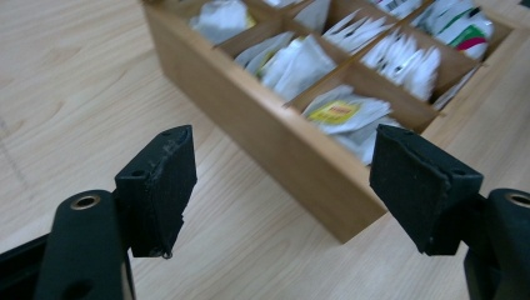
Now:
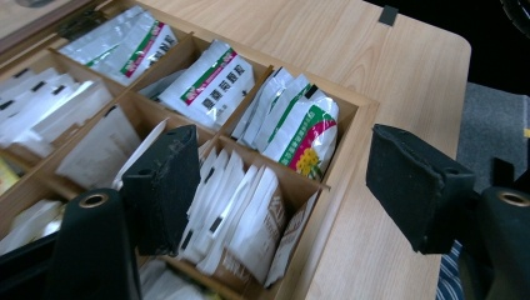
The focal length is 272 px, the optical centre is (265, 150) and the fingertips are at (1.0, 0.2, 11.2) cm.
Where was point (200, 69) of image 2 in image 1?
out of view
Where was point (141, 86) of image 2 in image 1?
out of view
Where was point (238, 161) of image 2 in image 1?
[413, 42]
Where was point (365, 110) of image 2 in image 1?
[520, 32]
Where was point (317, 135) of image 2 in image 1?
[471, 45]
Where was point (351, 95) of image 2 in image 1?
[509, 20]
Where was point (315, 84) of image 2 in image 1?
[479, 7]
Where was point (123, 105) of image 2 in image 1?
out of view
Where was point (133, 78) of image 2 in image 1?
out of view
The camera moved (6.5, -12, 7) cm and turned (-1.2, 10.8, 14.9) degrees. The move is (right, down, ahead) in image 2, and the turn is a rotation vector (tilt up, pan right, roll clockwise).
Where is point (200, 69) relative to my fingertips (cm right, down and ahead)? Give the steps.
Same point in image 1: out of view, so can't triangulate
Depth by eye ≈ 18.3 cm
Right of the camera = (x − centre x) × depth ÷ focal length = (200 − 265) × 18.3 ÷ 272 = -4.4 cm
Down from the camera = (y − centre y) × depth ÷ focal length = (69 − 150) × 18.3 ÷ 272 = -5.4 cm
From the fingertips = (right, down, depth) − fingertips = (-4.4, -5.4, 18.3) − (1.0, 0.2, 11.2) = (-5.4, -5.6, 7.1) cm
Is that point where the fingertips would close? no
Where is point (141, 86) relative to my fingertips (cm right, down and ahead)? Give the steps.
Same point in image 1: out of view, so can't triangulate
Depth by eye ≈ 18.3 cm
Right of the camera = (x − centre x) × depth ÷ focal length = (141 − 265) × 18.3 ÷ 272 = -8.3 cm
Down from the camera = (y − centre y) × depth ÷ focal length = (86 − 150) × 18.3 ÷ 272 = -4.3 cm
From the fingertips = (right, down, depth) − fingertips = (-8.3, -4.3, 18.3) − (1.0, 0.2, 11.2) = (-9.3, -4.5, 7.1) cm
Is that point where the fingertips would close? no
